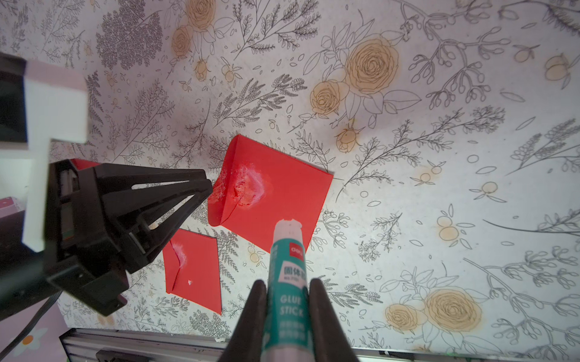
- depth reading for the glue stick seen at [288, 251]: 8.9 cm
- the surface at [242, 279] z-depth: 25.2 cm
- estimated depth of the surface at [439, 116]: 14.8 cm
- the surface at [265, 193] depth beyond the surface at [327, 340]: 16.1 cm
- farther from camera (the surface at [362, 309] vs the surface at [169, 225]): the surface at [362, 309]
